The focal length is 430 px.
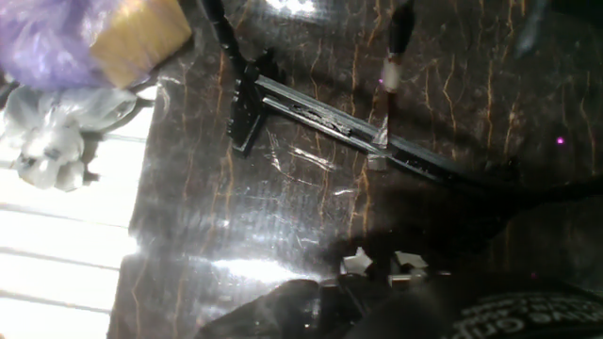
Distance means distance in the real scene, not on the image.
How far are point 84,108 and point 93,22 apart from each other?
0.088 metres

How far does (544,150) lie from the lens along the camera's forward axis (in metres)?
0.457

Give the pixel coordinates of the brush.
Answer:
(390,72)

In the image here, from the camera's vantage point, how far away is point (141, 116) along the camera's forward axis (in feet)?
1.536

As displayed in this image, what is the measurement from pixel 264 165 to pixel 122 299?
0.200m

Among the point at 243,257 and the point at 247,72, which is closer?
the point at 247,72

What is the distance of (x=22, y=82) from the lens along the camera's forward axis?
0.414m

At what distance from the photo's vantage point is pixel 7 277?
0.443m

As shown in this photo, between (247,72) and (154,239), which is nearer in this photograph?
(247,72)

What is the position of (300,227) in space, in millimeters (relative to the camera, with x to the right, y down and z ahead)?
(-8, 58, 448)

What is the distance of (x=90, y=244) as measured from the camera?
448 millimetres

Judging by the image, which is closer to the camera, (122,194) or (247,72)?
(247,72)

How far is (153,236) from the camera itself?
448mm

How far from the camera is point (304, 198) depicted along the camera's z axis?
45.2 cm

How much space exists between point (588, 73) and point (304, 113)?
0.329 m

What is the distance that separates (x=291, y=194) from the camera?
45.3 centimetres

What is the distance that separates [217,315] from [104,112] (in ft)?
0.775

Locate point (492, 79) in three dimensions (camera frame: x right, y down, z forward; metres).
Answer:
(0.202, -0.101, 0.468)
